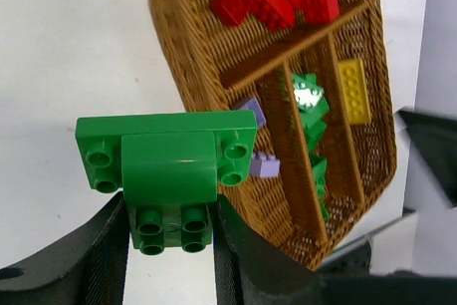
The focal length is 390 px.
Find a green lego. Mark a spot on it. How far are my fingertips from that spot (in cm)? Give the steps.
Where the fingertips would meet: pixel (172, 198), depth ≈ 14.9 cm
Green lego: pixel (170, 159), depth ≈ 12.9 cm
Forward = object depth - fingertip depth = 12.9 - 14.9 = -2.0 cm
Right of the fingertips ≈ 0.0 cm
Down from the fingertips ≈ -1.5 cm
Total distance = sqrt(forward^2 + right^2 + down^2) = sqrt((-2.0)^2 + 0.0^2 + (-1.5)^2) = 2.5 cm
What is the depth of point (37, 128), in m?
0.32
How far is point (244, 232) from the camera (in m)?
0.10
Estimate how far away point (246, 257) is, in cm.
8.6
